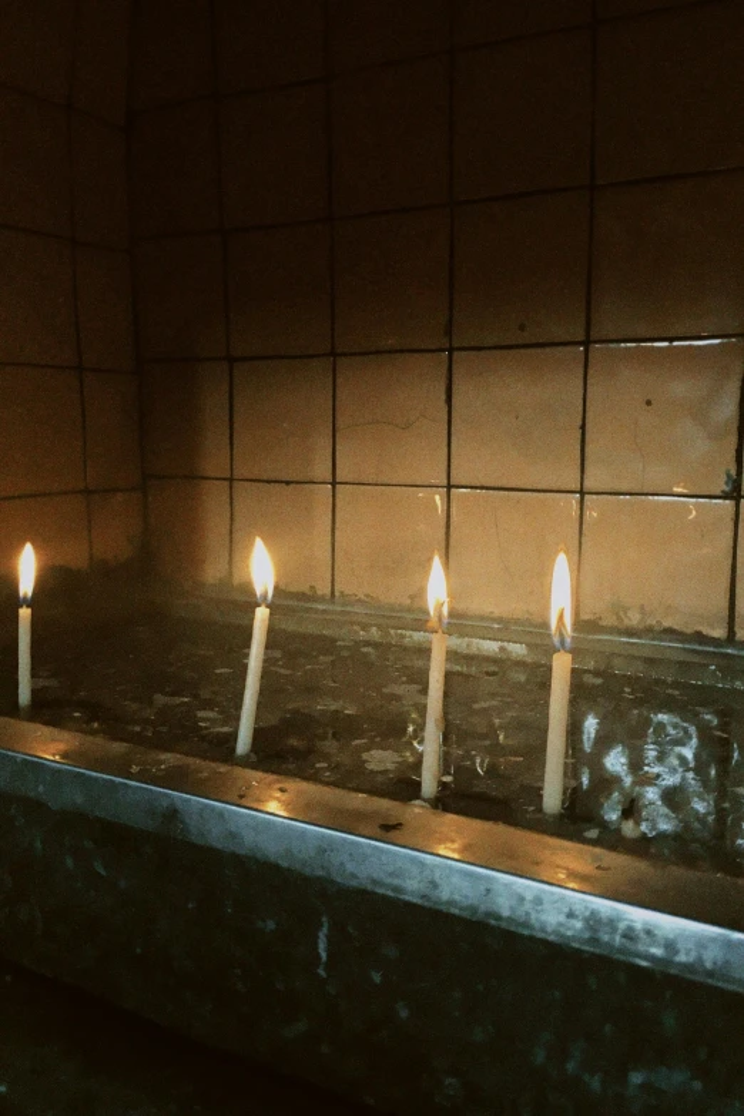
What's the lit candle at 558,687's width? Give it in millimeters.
10 mm.
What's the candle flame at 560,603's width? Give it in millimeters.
12 mm.
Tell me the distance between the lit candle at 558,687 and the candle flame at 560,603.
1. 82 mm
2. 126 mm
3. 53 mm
3. 53 mm
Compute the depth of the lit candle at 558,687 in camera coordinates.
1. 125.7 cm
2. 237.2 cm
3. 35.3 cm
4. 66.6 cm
4. 66.6 cm
